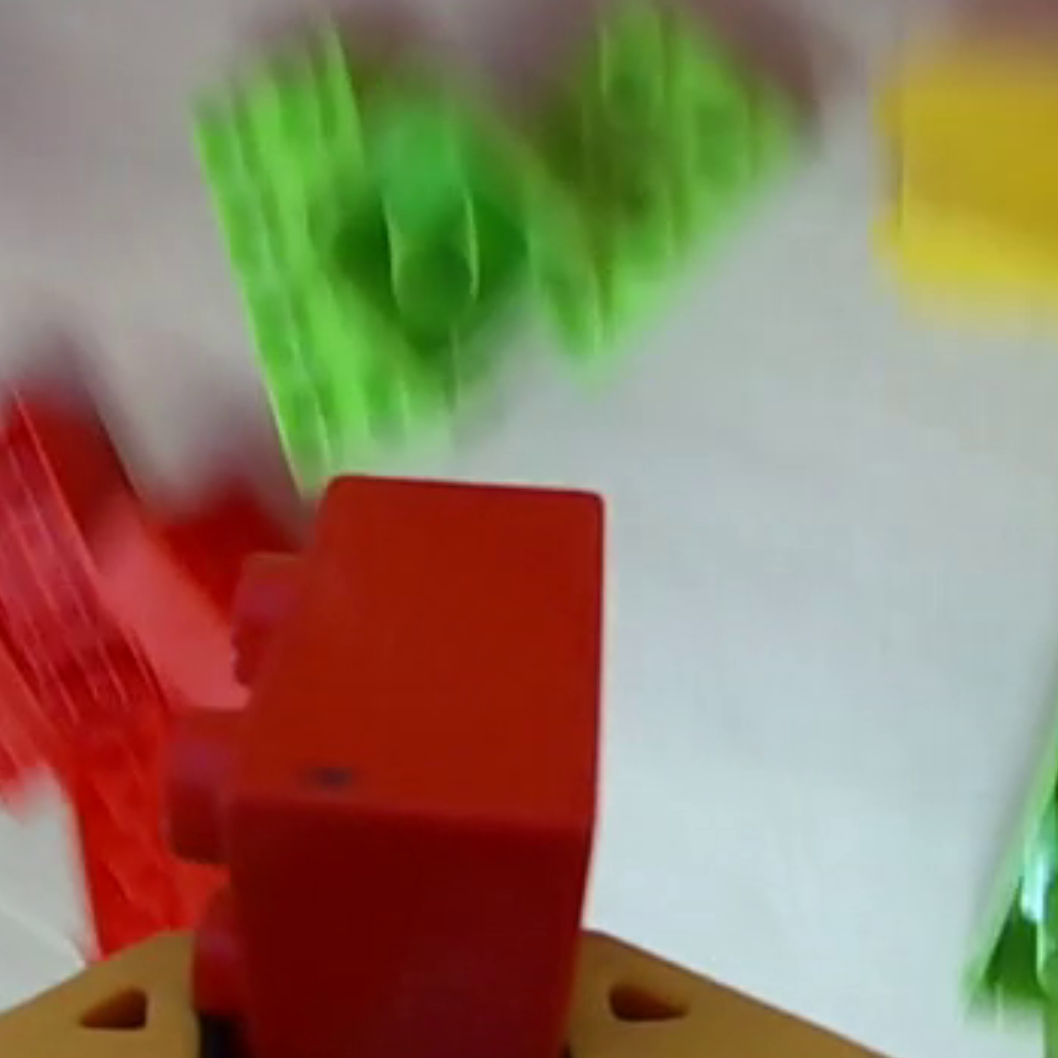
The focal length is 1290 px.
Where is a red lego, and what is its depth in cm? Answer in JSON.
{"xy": [398, 795], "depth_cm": 6.1}
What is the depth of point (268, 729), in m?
0.07
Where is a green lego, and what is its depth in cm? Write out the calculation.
Position in the image: (659, 128)
Endpoints: (551, 102), (700, 246)
Apparent size = √((700 - 551)² + (246 - 102)²) = 207 px
Real size ≈ 2.9 cm
Depth = focal length × real size / apparent size = 1290 × 2.9 / 207 = 18.1 cm
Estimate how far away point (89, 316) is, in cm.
25.5
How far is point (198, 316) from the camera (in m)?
0.24
